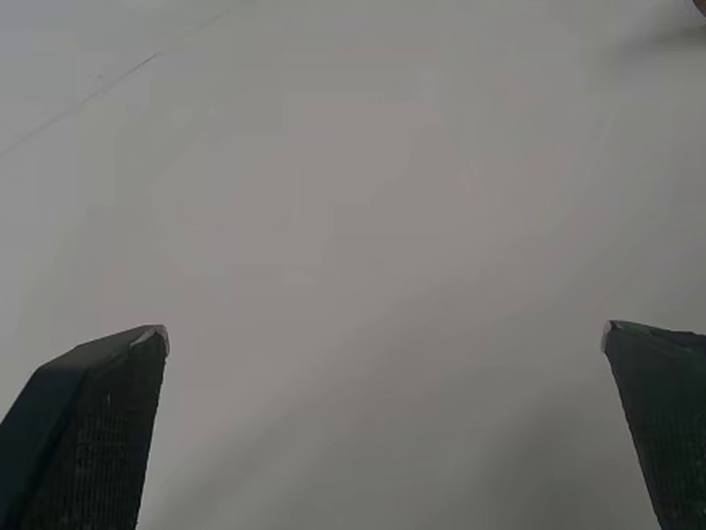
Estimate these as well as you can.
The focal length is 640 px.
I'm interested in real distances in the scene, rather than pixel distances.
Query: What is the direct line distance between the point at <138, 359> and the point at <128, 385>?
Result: ~0.6 centimetres
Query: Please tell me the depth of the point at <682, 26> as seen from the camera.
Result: ~20.1 centimetres
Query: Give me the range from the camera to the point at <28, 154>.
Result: ~24.2 centimetres
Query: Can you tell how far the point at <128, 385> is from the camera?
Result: ~8.2 centimetres
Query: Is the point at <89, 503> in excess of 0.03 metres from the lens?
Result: yes
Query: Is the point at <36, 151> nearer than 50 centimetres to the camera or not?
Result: yes
